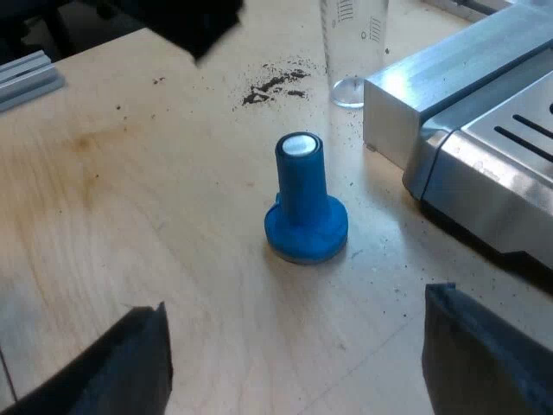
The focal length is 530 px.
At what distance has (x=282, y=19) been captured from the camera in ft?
1.720

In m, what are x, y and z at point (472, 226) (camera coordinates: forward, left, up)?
(0.295, -0.104, -0.006)

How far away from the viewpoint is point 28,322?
302 millimetres

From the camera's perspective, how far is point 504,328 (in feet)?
0.292

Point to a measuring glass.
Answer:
(352, 52)

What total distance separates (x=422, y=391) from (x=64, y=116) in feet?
1.170

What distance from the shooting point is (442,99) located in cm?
32.2

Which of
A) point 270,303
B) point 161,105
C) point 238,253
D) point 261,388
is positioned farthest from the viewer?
point 161,105

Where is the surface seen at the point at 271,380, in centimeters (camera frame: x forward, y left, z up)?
(26.3, 0.6, -8.2)

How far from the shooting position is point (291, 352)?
273 millimetres

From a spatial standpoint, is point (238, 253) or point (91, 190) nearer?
point (238, 253)

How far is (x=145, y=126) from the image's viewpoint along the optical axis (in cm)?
42.3

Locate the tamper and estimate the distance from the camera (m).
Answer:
(306, 226), 0.302 m

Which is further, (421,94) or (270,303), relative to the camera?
(421,94)

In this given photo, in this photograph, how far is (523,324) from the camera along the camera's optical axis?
0.891 ft

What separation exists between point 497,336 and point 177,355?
219 mm

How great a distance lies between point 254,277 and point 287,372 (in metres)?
0.063

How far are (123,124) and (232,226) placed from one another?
0.505ft

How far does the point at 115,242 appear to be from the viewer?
13.35 inches
